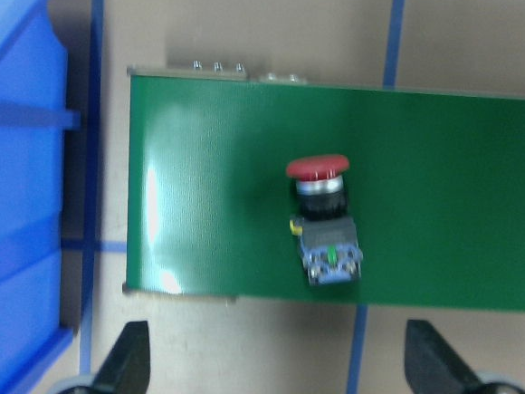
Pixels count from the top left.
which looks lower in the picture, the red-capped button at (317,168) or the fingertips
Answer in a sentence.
The fingertips are lower in the picture.
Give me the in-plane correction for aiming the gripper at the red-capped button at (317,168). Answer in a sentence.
Lining the jaws up with the red-capped button at (317,168) requires a translation of 31 mm right and 51 mm up.
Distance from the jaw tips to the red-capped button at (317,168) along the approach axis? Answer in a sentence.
To be level with the red-capped button at (317,168), the gripper must still advance 120 mm.
